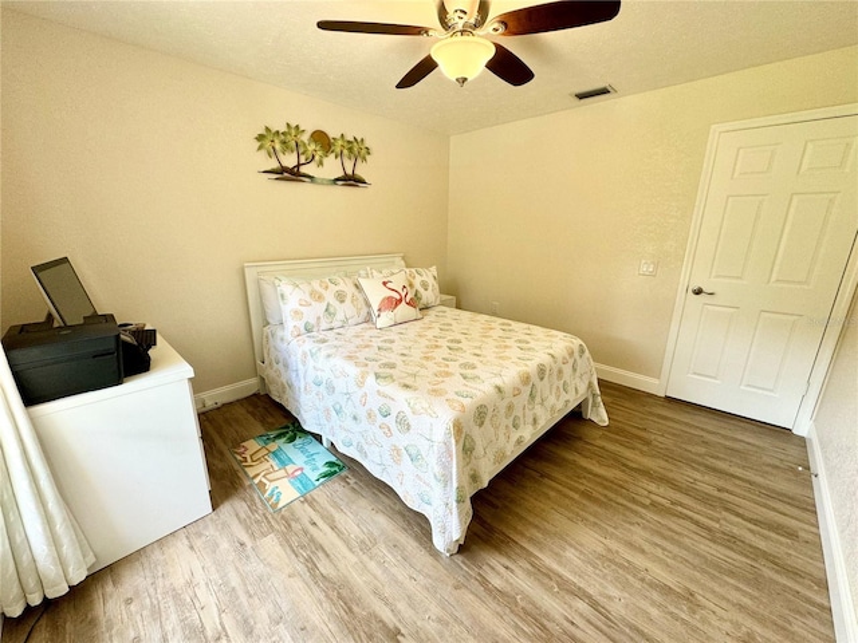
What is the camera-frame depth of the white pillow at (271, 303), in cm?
257.0
